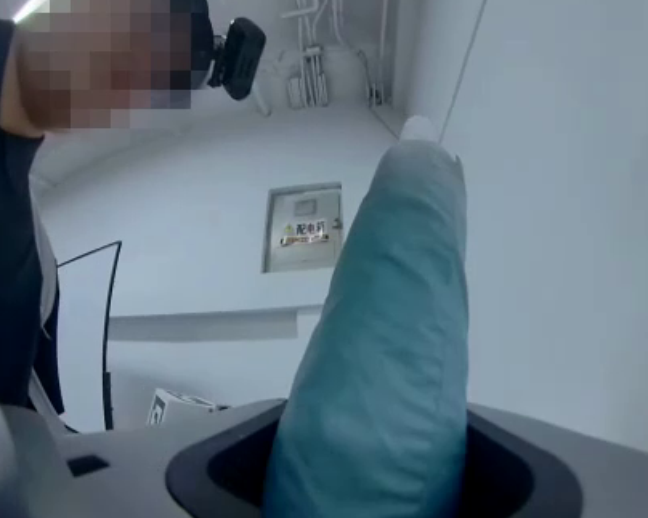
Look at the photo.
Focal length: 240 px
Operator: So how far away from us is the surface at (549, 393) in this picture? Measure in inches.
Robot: 14.3 in
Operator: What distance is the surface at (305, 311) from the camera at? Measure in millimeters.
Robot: 1298 mm
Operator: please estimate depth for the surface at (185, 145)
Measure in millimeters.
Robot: 1964 mm
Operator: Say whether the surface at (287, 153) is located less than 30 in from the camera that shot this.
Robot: no
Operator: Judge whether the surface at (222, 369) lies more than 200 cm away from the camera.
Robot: no
